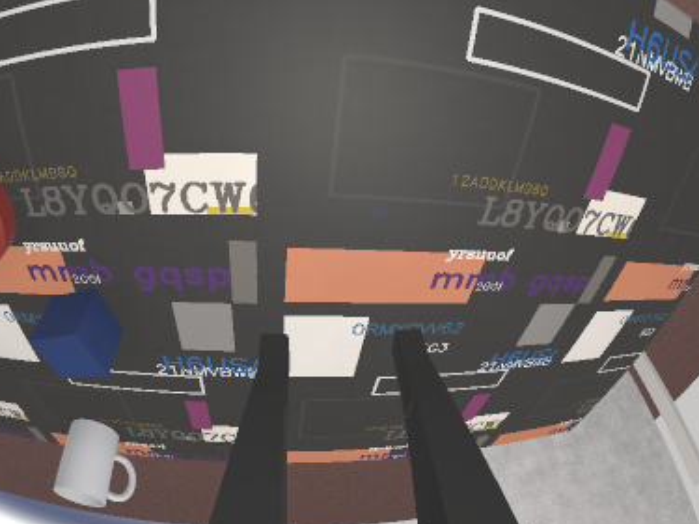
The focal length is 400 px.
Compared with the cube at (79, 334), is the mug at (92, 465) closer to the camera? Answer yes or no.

no

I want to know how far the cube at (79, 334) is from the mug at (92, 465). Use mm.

approximately 240 millimetres

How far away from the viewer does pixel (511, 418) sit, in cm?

approximately 50.0 centimetres

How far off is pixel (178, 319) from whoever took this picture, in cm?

approximately 30.0 centimetres

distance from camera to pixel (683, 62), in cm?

approximately 20.9 centimetres

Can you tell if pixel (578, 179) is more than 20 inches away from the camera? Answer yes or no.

no

